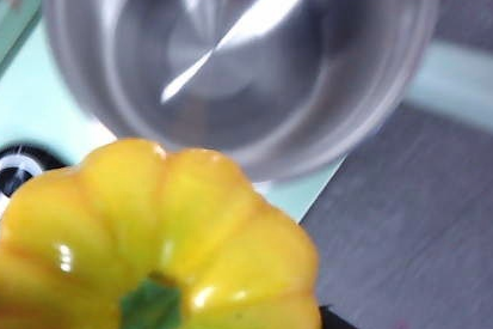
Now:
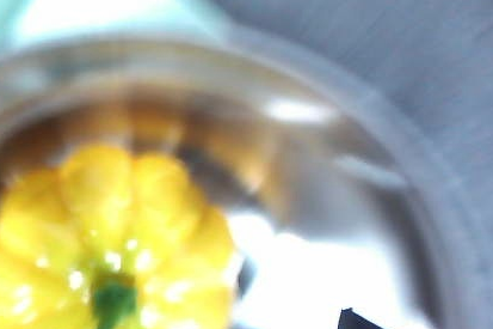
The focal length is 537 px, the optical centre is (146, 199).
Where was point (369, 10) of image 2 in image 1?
out of view
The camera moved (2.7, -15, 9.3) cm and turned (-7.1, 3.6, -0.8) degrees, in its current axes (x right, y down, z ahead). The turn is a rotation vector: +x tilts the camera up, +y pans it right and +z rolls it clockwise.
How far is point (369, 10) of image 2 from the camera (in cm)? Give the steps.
In image 1: out of view, so can't triangulate
Depth ≈ 23.8 cm
